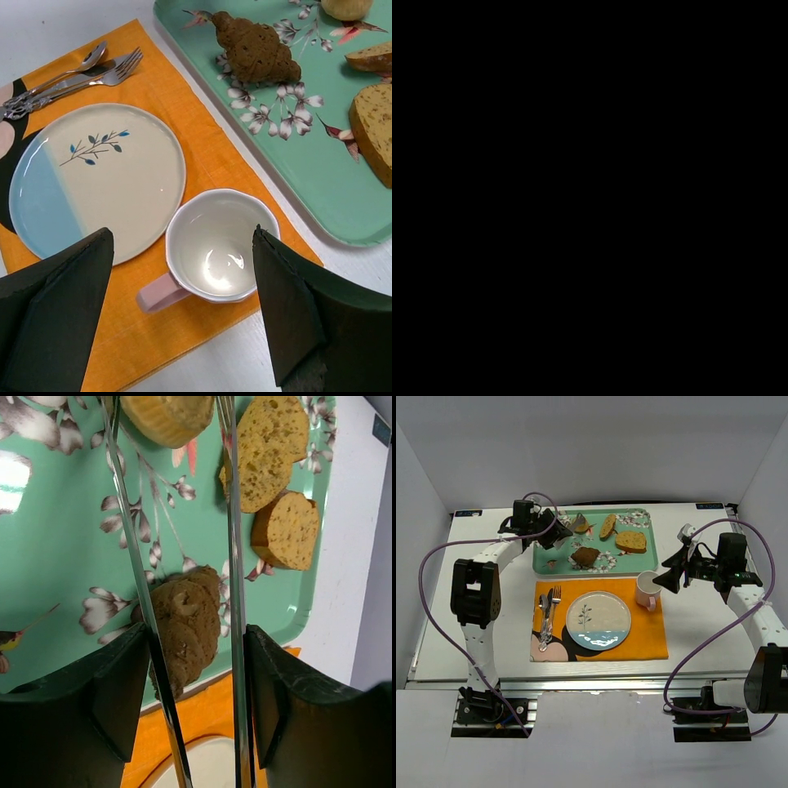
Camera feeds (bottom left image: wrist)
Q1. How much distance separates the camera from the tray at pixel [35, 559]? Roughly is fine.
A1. About 19 cm.

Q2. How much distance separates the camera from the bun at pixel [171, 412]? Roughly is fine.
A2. About 19 cm.

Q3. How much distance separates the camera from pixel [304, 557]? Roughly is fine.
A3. About 38 cm.

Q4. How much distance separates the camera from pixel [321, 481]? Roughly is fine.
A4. About 41 cm.

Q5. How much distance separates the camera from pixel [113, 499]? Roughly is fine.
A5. About 21 cm.

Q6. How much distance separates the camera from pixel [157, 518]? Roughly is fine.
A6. About 24 cm.

